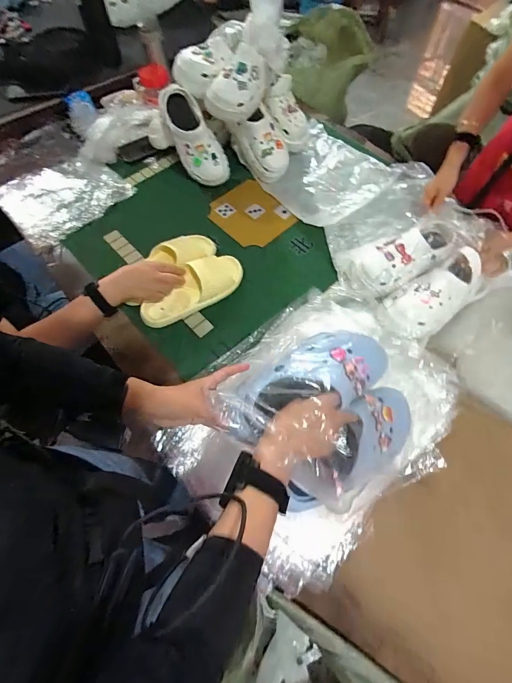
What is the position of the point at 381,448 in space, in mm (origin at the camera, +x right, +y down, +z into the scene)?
(181, 151, 492)

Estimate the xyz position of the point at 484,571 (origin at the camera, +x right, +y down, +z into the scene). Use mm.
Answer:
(392, 388, 587)

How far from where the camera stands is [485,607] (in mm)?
562

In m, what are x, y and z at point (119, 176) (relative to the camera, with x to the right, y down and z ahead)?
(-0.372, -0.455, 0.930)

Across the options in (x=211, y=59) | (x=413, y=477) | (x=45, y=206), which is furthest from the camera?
(x=45, y=206)

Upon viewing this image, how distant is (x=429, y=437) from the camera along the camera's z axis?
0.61 meters

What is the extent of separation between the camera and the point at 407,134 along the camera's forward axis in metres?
0.90

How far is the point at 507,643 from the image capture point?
0.53 metres

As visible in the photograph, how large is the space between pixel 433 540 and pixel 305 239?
0.68m

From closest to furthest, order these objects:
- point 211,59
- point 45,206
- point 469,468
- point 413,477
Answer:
point 413,477, point 469,468, point 211,59, point 45,206

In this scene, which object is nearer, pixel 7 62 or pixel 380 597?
pixel 380 597

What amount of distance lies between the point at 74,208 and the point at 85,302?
36.0 centimetres

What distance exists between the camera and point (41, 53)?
0.97 meters

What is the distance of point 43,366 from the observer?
0.42 m

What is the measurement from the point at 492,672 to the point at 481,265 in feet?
2.16

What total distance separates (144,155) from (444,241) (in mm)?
820

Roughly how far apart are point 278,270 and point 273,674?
90.9 centimetres

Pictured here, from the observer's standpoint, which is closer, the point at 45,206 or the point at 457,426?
the point at 457,426

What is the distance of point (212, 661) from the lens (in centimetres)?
28.7

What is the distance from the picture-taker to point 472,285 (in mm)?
670

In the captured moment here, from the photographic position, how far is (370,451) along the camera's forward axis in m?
0.48

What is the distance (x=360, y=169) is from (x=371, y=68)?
1567mm

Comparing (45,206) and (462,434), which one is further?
(45,206)
